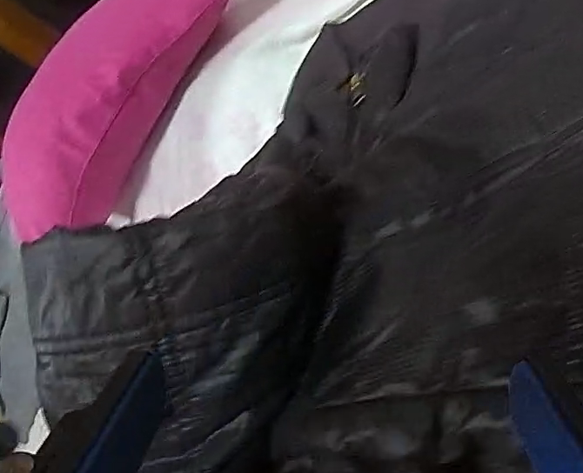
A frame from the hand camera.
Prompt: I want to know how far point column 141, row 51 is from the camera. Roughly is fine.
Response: 0.49 m

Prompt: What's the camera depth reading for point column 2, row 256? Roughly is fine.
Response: 0.76 m

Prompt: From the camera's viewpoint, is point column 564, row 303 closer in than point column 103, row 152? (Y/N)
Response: Y

